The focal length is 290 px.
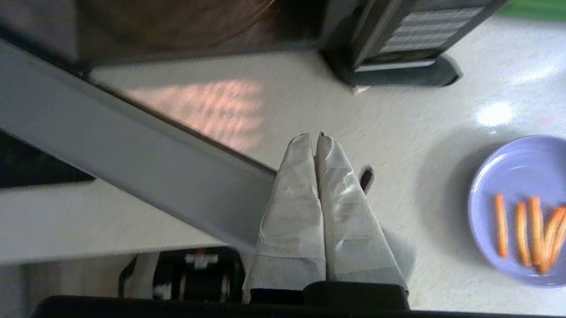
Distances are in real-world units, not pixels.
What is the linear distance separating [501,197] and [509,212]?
24mm

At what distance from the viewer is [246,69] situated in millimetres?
402

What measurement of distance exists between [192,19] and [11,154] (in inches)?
12.40

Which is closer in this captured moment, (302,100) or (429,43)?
(429,43)

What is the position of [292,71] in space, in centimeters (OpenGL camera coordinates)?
(1.3, 12.2, -40.0)

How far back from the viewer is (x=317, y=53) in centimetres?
40.0

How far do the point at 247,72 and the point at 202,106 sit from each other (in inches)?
3.10

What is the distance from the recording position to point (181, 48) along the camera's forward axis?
1.237ft

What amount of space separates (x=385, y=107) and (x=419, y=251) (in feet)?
0.66

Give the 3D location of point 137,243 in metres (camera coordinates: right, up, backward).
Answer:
(-0.199, -0.115, -0.393)

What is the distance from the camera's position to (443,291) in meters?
0.39

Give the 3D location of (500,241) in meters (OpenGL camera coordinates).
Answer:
(0.287, -0.108, -0.374)

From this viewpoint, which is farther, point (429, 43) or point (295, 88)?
point (295, 88)

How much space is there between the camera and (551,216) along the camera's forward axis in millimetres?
377

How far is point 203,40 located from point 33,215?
0.34 metres

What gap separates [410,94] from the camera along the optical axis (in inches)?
15.50

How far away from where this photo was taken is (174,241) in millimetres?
391

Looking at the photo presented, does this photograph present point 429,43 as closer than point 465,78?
Yes

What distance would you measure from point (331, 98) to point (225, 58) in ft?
0.52

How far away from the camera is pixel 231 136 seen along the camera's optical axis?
39.8cm

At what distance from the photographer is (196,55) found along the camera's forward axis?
385mm
